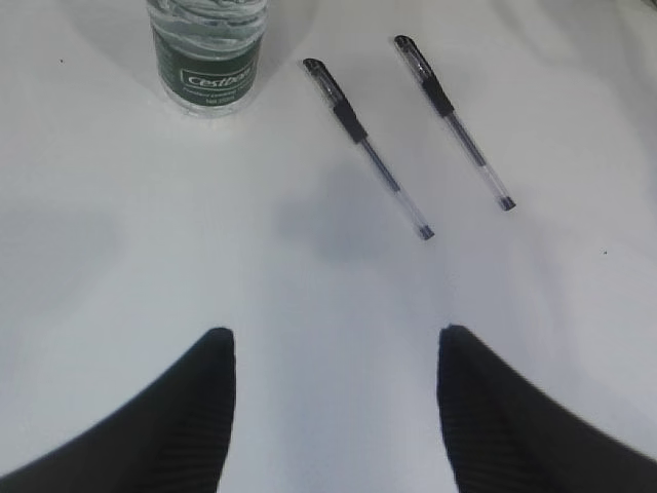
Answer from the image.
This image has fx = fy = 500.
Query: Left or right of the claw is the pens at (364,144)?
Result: right
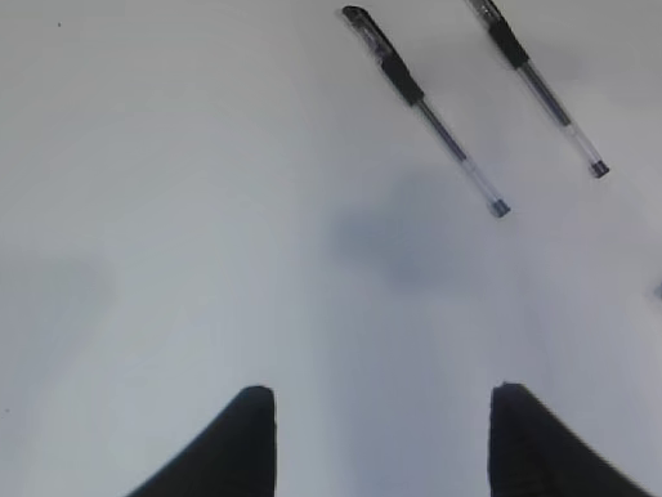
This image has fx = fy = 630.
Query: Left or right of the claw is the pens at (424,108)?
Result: right
